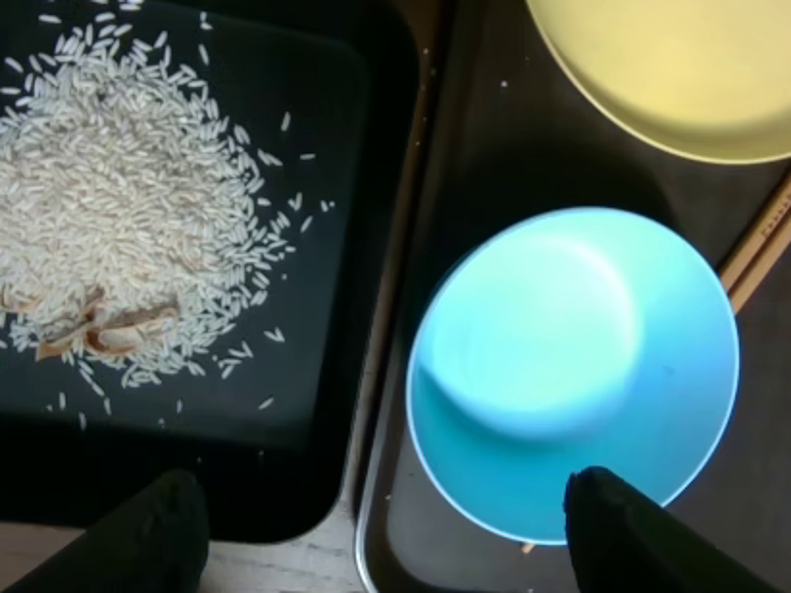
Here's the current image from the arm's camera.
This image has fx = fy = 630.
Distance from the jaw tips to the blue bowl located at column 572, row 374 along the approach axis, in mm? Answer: About 148 mm.
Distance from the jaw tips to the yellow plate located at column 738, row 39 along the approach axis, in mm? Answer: About 195 mm.
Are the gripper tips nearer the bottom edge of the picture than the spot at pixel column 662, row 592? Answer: Nope.
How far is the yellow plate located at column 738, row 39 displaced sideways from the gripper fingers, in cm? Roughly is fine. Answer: 14 cm to the right.
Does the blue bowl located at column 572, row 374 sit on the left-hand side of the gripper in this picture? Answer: Nope.
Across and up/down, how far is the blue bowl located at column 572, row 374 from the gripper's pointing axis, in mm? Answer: 80 mm to the right, then 78 mm down.
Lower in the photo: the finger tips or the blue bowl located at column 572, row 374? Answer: The finger tips.
